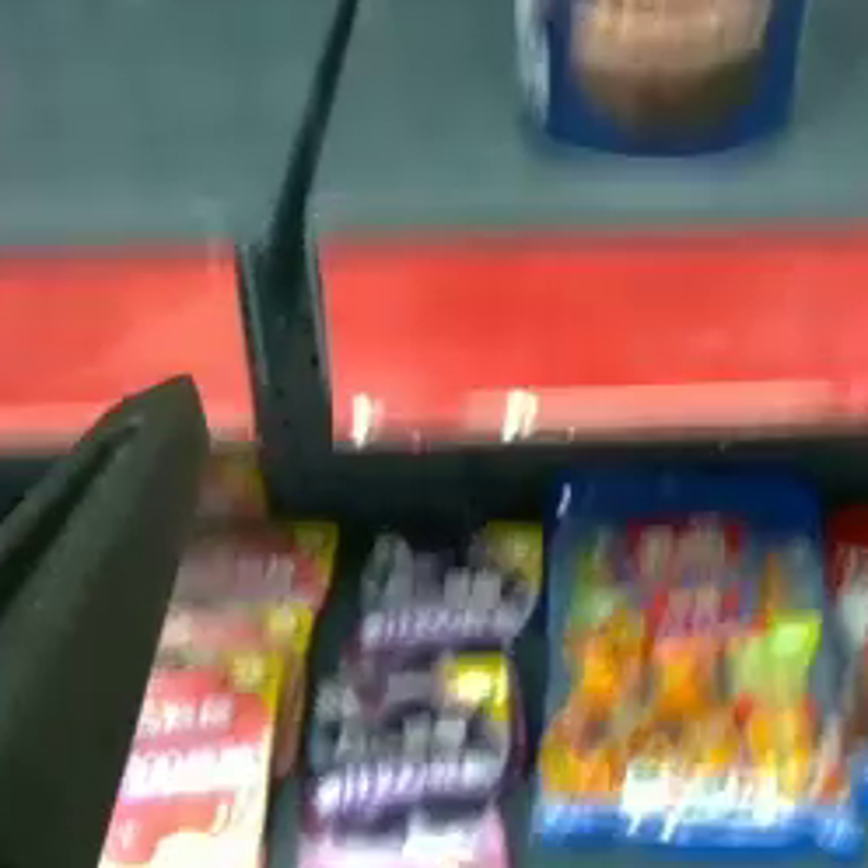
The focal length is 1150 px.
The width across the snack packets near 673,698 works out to 15.7 centimeters.
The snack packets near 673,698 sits 58.5 centimeters from the camera.
